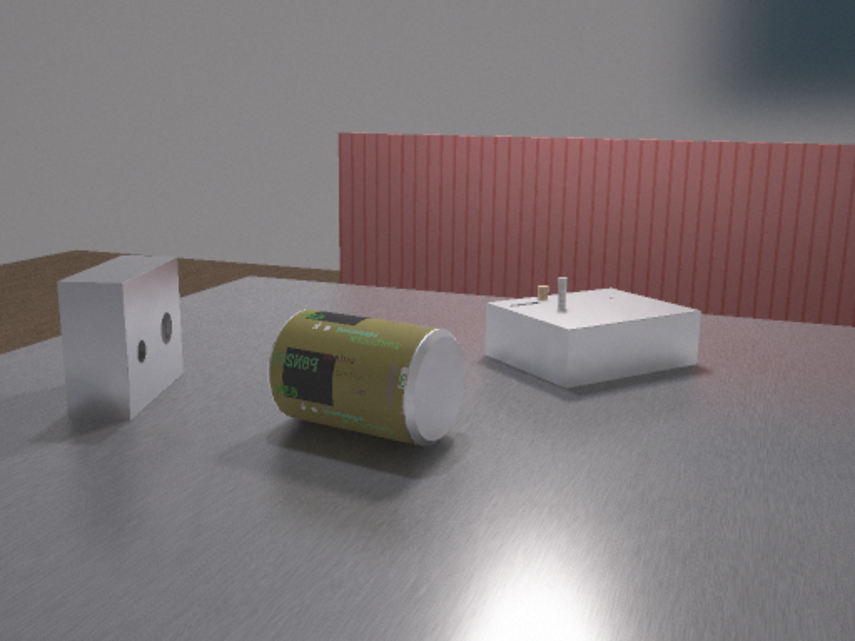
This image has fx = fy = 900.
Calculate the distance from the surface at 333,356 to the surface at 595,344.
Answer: 9.1 inches
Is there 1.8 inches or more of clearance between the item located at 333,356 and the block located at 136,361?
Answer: yes
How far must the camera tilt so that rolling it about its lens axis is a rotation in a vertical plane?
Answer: 13°
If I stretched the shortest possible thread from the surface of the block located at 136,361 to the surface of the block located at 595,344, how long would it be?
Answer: 9.9 inches
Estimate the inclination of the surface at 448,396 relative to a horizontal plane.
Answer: 90°
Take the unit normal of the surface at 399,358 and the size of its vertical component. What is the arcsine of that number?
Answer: 42°
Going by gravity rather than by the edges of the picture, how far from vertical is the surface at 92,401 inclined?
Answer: 0°
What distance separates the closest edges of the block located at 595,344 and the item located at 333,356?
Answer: 4.8 inches
